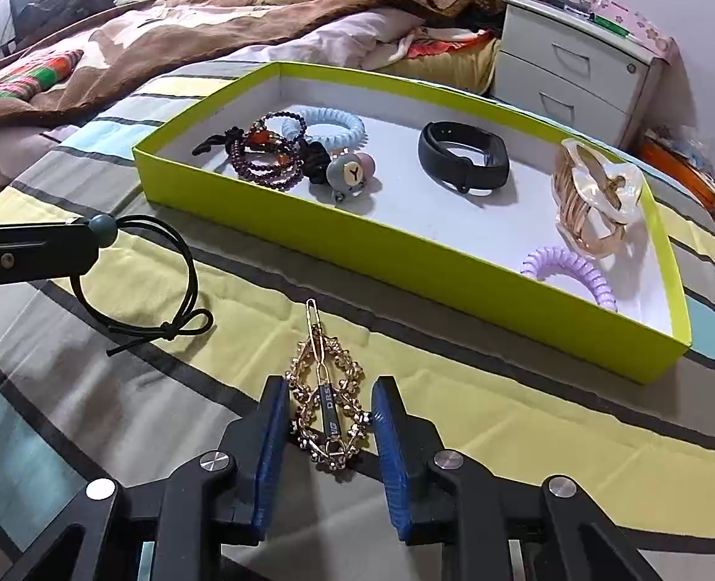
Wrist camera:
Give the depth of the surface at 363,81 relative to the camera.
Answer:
Maybe 239 mm.
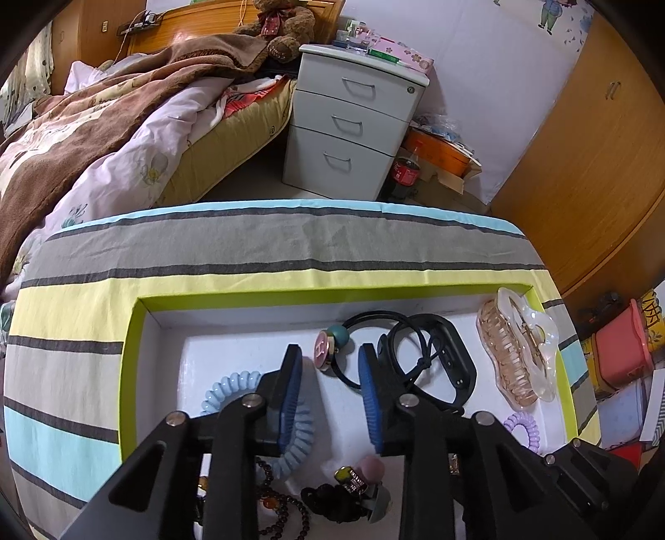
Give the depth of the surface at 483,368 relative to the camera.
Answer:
Maybe 151 mm.
